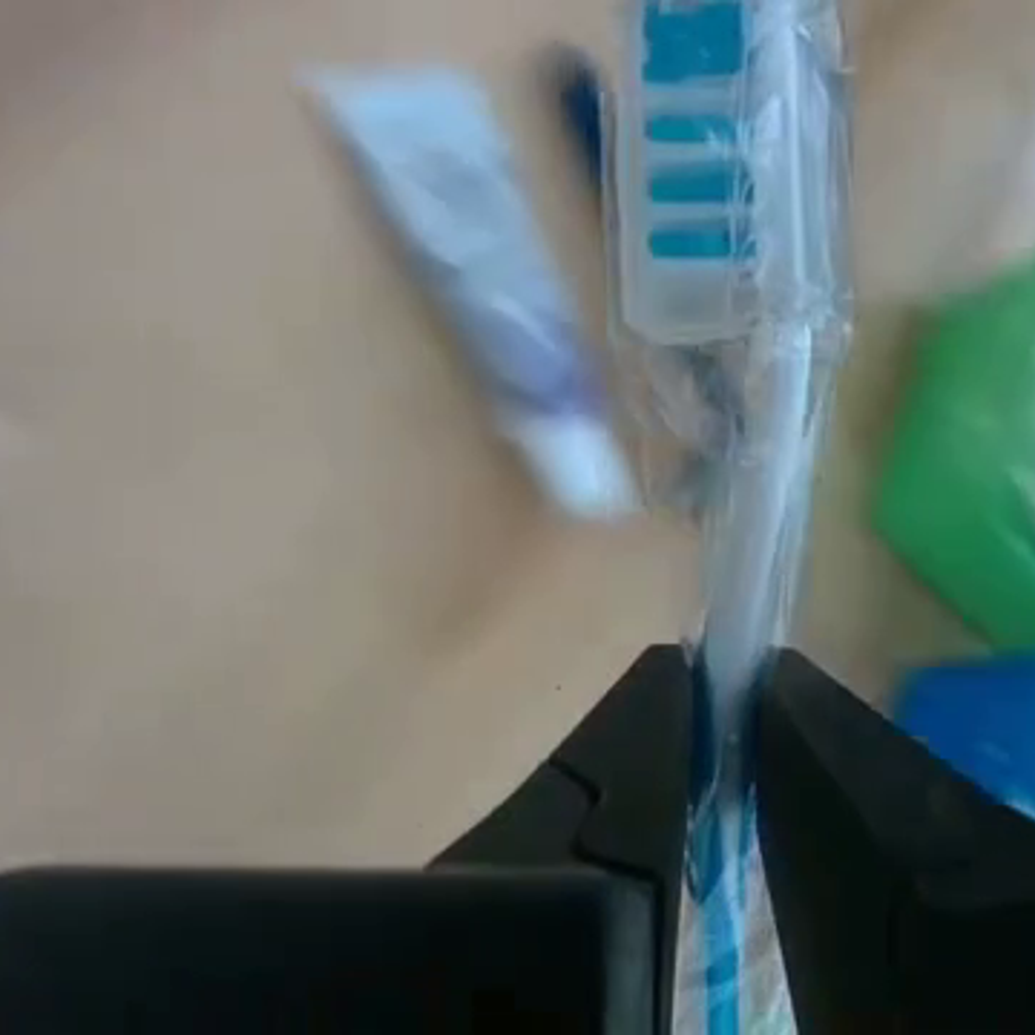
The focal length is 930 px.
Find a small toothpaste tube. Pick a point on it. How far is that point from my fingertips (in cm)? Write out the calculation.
Where the fingertips would meet: at (735, 681), depth ~ 10.9 cm
Small toothpaste tube: at (412, 119), depth ~ 19.7 cm
Forward = object depth - fingertip depth = 19.7 - 10.9 = 8.8 cm
Right of the fingertips ~ -6.0 cm
Down from the fingertips ~ -10.4 cm
Total distance = sqrt(forward**2 + right**2 + down**2) = sqrt(8.8**2 + (-6.0)**2 + (-10.4)**2) = 14.9 cm
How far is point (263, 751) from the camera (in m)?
0.179
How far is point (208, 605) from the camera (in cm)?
17.3
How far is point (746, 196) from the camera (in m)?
0.097
